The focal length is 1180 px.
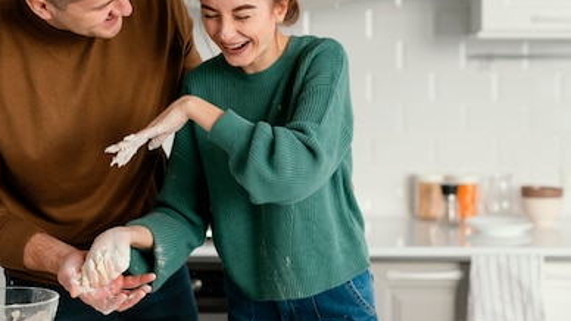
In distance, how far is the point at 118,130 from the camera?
8.15 feet

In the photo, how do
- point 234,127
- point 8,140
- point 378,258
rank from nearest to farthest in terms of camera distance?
point 234,127 < point 8,140 < point 378,258

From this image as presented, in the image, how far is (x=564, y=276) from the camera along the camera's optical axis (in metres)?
3.46

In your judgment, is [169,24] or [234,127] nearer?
[234,127]

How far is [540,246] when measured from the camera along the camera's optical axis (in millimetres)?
3453

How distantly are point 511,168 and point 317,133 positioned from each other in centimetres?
206

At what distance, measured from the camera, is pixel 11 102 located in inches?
95.8

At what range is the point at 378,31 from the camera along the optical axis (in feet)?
13.3

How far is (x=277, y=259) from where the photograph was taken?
228 centimetres

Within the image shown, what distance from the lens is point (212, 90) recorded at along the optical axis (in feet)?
7.72

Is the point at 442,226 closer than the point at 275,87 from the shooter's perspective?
No

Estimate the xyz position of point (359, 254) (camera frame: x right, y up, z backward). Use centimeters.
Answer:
(15, -19, -236)

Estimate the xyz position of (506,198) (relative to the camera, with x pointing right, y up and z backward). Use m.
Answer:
(0.77, -0.13, -4.05)

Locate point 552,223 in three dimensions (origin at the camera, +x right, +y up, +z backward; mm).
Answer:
(879, -206, -3846)

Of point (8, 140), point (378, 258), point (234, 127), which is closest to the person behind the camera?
point (234, 127)

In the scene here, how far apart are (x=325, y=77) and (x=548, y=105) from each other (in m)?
2.02

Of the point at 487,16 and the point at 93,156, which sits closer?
the point at 93,156

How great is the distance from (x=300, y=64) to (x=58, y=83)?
1.74 feet

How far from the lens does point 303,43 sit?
92.2 inches

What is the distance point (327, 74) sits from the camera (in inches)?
87.9

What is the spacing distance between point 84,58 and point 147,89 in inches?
5.7

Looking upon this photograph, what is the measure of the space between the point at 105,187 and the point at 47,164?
13cm

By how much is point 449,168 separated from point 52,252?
80.6 inches
